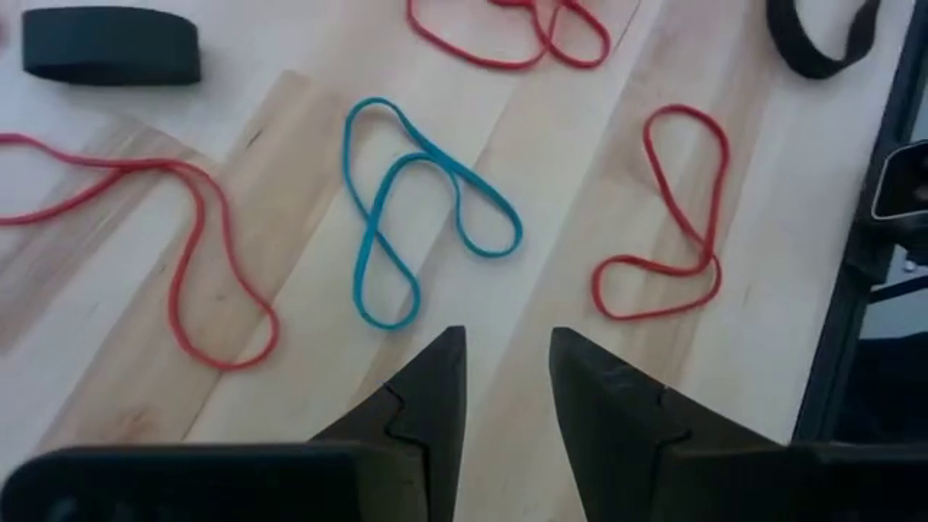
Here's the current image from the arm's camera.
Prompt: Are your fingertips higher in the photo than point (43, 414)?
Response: Yes.

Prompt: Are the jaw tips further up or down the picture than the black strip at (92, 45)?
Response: In the picture, the jaw tips appear further down.

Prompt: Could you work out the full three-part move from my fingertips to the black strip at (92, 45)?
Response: The move that takes the tool tip to the black strip at (92, 45), in its own frame, is 14.1 cm left, 7.2 cm up and 8.1 cm forward.

